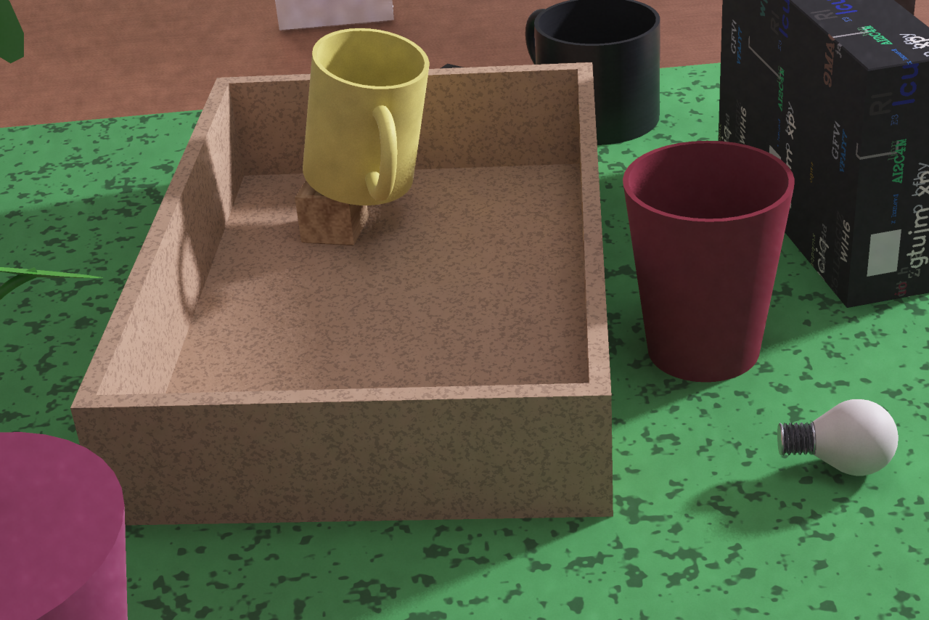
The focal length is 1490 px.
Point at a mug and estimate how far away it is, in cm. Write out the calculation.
Pixel: (364, 115)
Edge pixels: (356, 204), (373, 29)
Apparent span = √((373 - 356)² + (204 - 29)²) = 176 px
Physical span ≈ 11.2 cm
Depth = focal length · physical span / apparent span = 1490 · 11.2 / 176 = 94.8 cm
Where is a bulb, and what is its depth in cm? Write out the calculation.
Pixel: (845, 437)
Edge pixels: (777, 437), (897, 437)
Apparent span = 897 - 777 = 120 px
Physical span ≈ 5.8 cm
Depth = focal length · physical span / apparent span = 1490 · 5.8 / 120 = 72.0 cm
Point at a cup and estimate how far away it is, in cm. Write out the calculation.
Pixel: (706, 259)
Edge pixels: (668, 374), (717, 141)
Apparent span = √((717 - 668)² + (374 - 141)²) = 238 px
Physical span ≈ 13.3 cm
Depth = focal length · physical span / apparent span = 1490 · 13.3 / 238 = 83.3 cm
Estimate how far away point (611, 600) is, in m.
0.69
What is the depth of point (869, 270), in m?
0.87
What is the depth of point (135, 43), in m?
3.09
